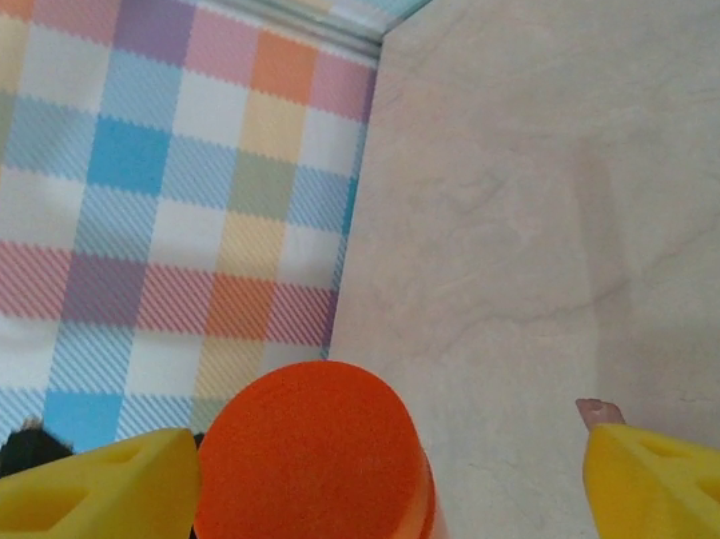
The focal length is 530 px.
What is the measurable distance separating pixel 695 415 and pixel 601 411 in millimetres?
48

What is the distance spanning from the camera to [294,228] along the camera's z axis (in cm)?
77.5

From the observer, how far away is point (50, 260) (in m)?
0.654

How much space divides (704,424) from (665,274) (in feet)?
0.273

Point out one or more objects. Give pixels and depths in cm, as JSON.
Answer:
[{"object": "checked wall panels", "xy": [132, 175], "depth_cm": 68.4}, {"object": "pale veined tabletop", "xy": [600, 175], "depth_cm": 34.8}]

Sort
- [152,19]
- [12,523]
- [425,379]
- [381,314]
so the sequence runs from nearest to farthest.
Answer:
[12,523] < [425,379] < [381,314] < [152,19]

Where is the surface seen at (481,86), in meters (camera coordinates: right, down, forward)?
(0.117, -0.176, 0.495)

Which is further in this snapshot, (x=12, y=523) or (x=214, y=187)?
(x=214, y=187)

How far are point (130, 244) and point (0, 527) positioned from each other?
67.2 cm

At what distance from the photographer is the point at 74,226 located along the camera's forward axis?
66.1cm

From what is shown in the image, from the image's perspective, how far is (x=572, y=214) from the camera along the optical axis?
0.366 m

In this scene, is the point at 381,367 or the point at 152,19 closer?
the point at 381,367

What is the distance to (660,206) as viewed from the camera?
11.95 inches

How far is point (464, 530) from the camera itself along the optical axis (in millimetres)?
418

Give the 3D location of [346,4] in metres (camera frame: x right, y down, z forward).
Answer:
(-0.018, -0.360, 0.702)

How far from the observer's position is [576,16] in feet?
1.286

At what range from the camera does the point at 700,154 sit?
0.285 metres

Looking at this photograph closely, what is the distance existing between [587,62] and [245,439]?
1.231 ft
